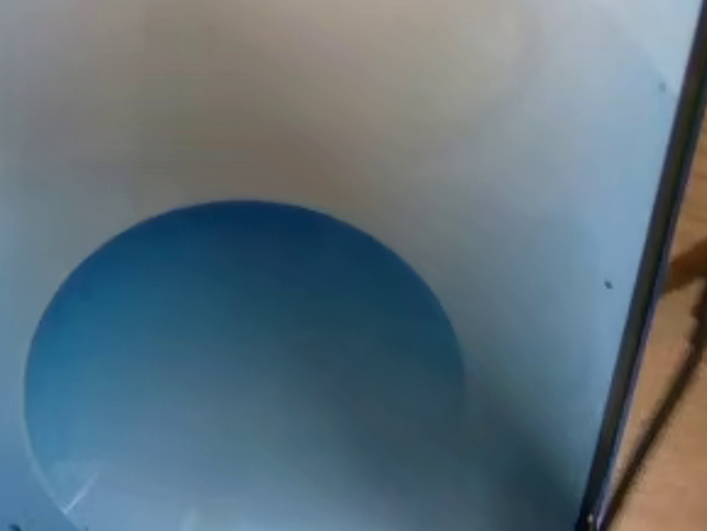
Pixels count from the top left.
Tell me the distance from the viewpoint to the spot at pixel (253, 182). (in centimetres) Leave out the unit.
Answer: 6.8
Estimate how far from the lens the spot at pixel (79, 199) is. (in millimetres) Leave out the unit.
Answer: 67
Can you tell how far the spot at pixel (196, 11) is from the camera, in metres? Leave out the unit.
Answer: 0.064
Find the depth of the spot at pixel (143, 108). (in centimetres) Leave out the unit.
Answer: 6.6
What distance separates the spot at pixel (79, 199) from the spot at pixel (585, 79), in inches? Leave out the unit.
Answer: 1.7
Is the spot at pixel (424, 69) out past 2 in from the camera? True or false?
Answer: True.
